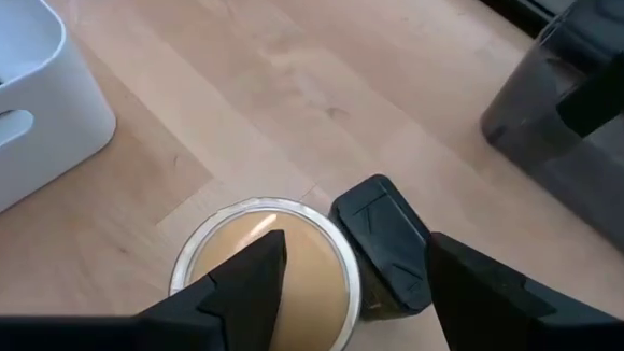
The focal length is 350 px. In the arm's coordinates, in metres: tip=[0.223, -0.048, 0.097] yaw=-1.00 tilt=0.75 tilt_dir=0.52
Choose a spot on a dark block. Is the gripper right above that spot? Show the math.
Dark block: at (384, 242)
Going straight down, the gripper lands at: (354, 244)
Gap right in the picture ≈ 0.018 m
Gap up in the picture ≈ 0.009 m
Picture right, in the arm's axes = (cos(yaw), sin(yaw)) = (cos(-1.00), sin(-1.00)) = (0.540, -0.841)
Picture up, in the arm's axes = (-sin(yaw), cos(yaw)) = (0.841, 0.540)
Move = gap right × picture right + gap up × picture up = 0.018 × (0.540, -0.841) + 0.009 × (0.841, 0.540) = (0.017, -0.010) m
New position = tip + move = (0.223, -0.048) + (0.017, -0.010) = (0.240, -0.058) m
Length of the move = √(0.017² + (-0.010)²) = 0.01972 m
Lined up (within 0.02 m)? 0.01972 < 0.02, so yes
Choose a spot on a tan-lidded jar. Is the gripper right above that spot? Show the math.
Tan-lidded jar: at (314, 283)
Going straight down, the gripper lands at: (354, 244)
Gap right in the picture ≈ -0.013 m
Gap up in the picture ≈ -0.012 m
Picture right, in the arm's axes = (cos(yaw), sin(yaw)) = (cos(-1.00), sin(-1.00)) = (0.540, -0.841)
Picture up, in the arm's axes = (-sin(yaw), cos(yaw)) = (0.841, 0.540)
Move = gap right × picture right + gap up × picture up = -0.013 × (0.540, -0.841) + (-0.012) × (0.841, 0.540) = (-0.017, 0.004) m
New position = tip + move = (0.223, -0.048) + (-0.017, 0.004) = (0.206, -0.044) m
Length of the move = √((-0.017)² + 0.004²) = 0.017 m
Lined up (within 0.02 m)? 0.017 < 0.02, so yes
